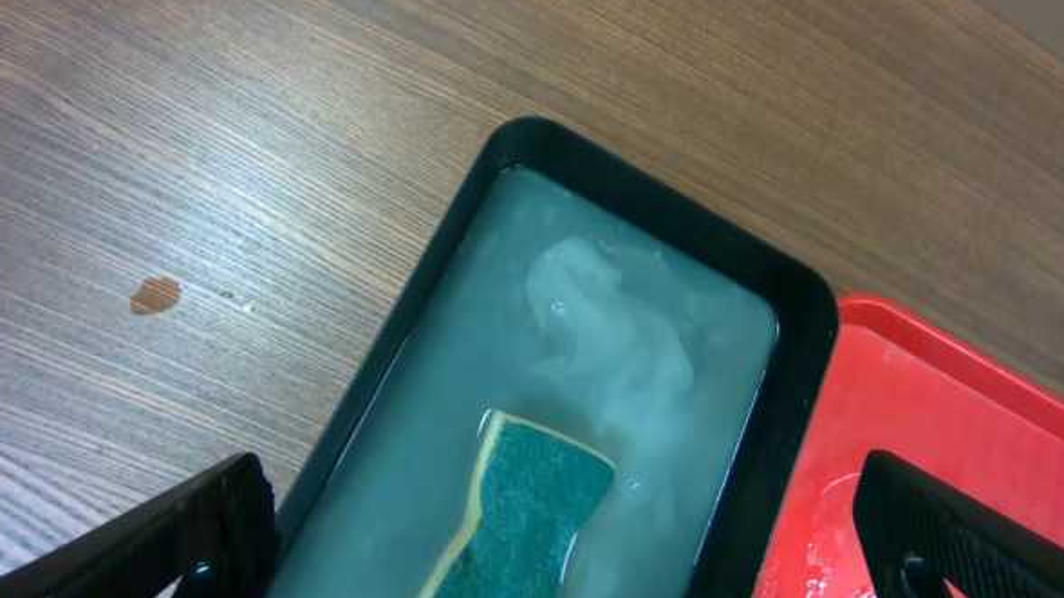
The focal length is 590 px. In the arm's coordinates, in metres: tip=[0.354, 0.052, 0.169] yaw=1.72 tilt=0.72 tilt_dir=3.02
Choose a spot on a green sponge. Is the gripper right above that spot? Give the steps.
Green sponge: at (541, 477)
Going straight down, the gripper lands at: (470, 441)
Error right in the picture: about 0.027 m
Error up in the picture: about -0.013 m
Picture right, in the arm's axes = (cos(yaw), sin(yaw)) = (cos(1.72), sin(1.72)) = (-0.149, 0.989)
Picture up, in the arm's axes = (-sin(yaw), cos(yaw)) = (-0.989, -0.149)
Move = error right * picture right + error up * picture up = 0.027 * (-0.149, 0.989) + (-0.013) * (-0.989, -0.149) = (0.009, 0.029) m
Goal = tip + move = (0.354, 0.052) + (0.009, 0.029) = (0.363, 0.081) m
Length of the move = sqrt(0.009^2 + 0.029^2) = 0.030 m
Lined up (within 0.02 m)? 0.030 >= 0.02, so no
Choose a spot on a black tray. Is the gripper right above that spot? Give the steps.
Black tray: at (533, 143)
Going straight down, the gripper lands at: (470, 441)
Error right in the picture: about 0.021 m
Error up in the picture: about 0.135 m
Picture right, in the arm's axes = (cos(yaw), sin(yaw)) = (cos(1.72), sin(1.72)) = (-0.149, 0.989)
Picture up, in the arm's axes = (-sin(yaw), cos(yaw)) = (-0.989, -0.149)
Move = error right * picture right + error up * picture up = 0.021 * (-0.149, 0.989) + 0.135 * (-0.989, -0.149) = (-0.137, 0.001) m
Goal = tip + move = (0.354, 0.052) + (-0.137, 0.001) = (0.217, 0.053) m
Length of the move = sqrt((-0.137)^2 + 0.001^2) = 0.137 m
Lined up (within 0.02 m)? 0.137 >= 0.02, so no
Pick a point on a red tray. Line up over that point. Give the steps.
Red tray: at (918, 400)
Going straight down, the gripper lands at: (470, 441)
Error right in the picture: about 0.247 m
Error up in the picture: about 0.022 m
Picture right, in the arm's axes = (cos(yaw), sin(yaw)) = (cos(1.72), sin(1.72)) = (-0.149, 0.989)
Picture up, in the arm's axes = (-sin(yaw), cos(yaw)) = (-0.989, -0.149)
Move = error right * picture right + error up * picture up = 0.247 * (-0.149, 0.989) + 0.022 * (-0.989, -0.149) = (-0.059, 0.241) m
Goal = tip + move = (0.354, 0.052) + (-0.059, 0.241) = (0.295, 0.293) m
Length of the move = sqrt((-0.059)^2 + 0.241^2) = 0.248 m
Lined up before the move (within 0.02 m)? 0.248 >= 0.02, so no
